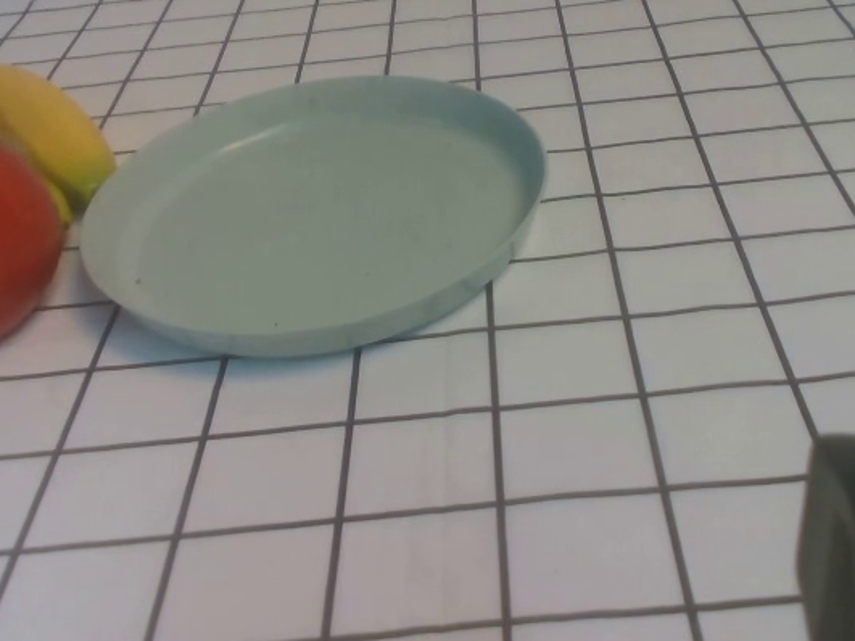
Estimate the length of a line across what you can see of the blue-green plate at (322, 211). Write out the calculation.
Actual span: about 19.5 cm
Edges: (84, 265), (545, 173)
Span in pixels = sqrt((545 - 84)^2 + (265 - 173)^2) = 470 px
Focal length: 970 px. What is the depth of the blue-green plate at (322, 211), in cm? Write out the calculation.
Distance from the camera = focal length * actual span / span in pixels = 970 * 19.5 / 470 = 40.2 cm
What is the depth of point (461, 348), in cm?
36.7
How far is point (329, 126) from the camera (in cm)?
50.3
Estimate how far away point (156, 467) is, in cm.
33.2
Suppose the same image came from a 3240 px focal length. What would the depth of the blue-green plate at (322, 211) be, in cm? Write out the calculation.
Distance from the camera = focal length * actual span / span in pixels = 3240 * 19.5 / 470 = 134.4 cm
